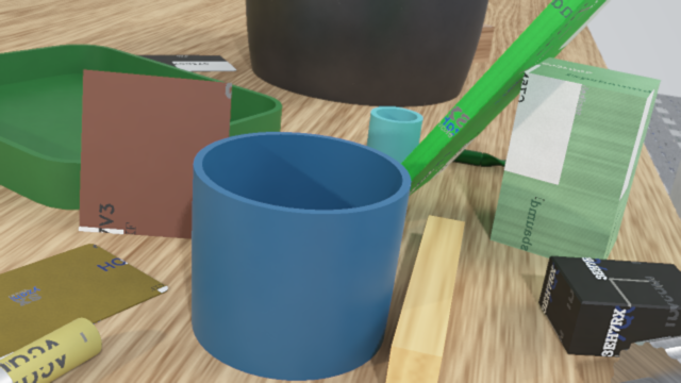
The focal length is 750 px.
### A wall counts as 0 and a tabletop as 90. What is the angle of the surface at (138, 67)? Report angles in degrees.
about 0°

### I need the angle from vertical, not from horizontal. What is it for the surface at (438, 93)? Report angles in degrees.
about 12°

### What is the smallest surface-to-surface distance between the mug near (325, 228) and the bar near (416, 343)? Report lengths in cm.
about 0.5 cm

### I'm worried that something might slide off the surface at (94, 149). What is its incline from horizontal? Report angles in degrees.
about 78°

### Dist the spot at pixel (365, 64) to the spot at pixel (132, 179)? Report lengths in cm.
about 26.8 cm

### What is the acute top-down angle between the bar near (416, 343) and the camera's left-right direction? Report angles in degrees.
about 77°

